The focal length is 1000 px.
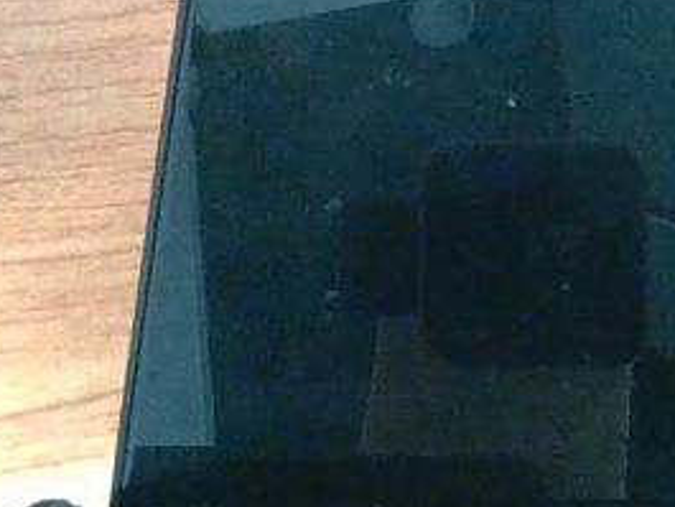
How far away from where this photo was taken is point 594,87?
0.09 metres

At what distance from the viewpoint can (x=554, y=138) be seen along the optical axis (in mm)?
90

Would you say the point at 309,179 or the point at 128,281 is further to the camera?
the point at 128,281

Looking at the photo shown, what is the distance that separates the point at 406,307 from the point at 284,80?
0.078 ft

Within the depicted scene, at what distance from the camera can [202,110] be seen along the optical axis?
0.09 metres

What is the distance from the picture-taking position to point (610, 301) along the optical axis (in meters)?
0.09

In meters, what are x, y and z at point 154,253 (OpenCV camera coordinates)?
(-0.016, 0.000, 0.094)

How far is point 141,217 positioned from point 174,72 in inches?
3.00

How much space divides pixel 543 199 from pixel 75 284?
100mm

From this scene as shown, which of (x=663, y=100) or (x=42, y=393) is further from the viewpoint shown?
(x=42, y=393)

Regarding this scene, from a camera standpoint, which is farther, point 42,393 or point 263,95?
point 42,393

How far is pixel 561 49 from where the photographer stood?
90 mm

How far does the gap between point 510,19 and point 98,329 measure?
0.10m

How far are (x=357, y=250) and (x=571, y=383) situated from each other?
23 mm

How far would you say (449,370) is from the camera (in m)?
0.09

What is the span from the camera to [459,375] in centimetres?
9.0

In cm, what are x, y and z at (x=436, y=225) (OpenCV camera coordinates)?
(0.9, -0.3, 9.1)

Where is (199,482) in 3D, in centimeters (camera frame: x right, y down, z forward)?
(-1.2, 2.0, 9.3)

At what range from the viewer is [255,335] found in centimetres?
9.2

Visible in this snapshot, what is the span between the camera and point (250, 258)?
93 millimetres
